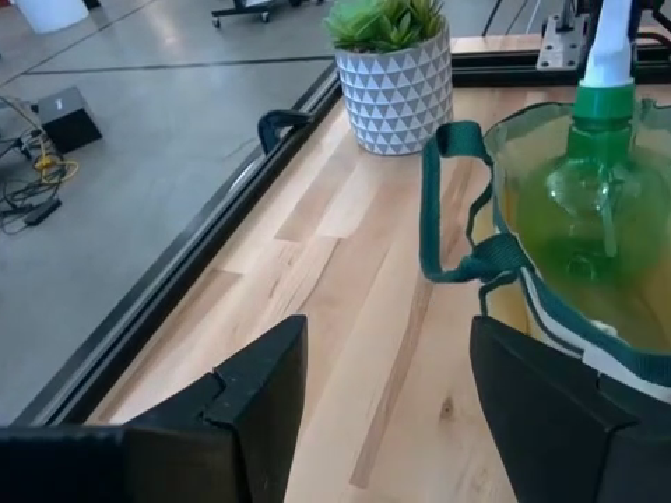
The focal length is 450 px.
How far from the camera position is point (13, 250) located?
2.316 meters

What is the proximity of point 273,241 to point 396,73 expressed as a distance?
0.722 ft

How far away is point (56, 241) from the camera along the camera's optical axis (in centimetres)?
228.1

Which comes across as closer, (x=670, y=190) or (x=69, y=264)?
(x=670, y=190)

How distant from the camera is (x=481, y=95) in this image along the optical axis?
605 millimetres

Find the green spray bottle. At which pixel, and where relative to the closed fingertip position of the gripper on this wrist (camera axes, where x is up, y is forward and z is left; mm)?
(597, 210), offset (45, 154, -142)

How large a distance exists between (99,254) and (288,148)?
72.14 inches

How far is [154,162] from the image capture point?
2.616 meters

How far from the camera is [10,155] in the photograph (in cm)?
310.5

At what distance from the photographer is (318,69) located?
9.962 ft

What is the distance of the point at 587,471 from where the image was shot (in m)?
0.062

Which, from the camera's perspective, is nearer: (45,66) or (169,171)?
(169,171)

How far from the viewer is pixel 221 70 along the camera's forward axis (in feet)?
11.137

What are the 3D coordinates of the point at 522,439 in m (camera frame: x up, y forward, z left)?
(-0.034, 0.080, -0.034)

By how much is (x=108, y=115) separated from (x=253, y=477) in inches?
146.88

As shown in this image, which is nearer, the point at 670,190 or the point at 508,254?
the point at 508,254

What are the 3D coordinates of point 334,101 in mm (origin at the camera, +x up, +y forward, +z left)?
(225, 680, 0)

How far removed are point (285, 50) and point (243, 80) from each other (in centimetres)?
45.7
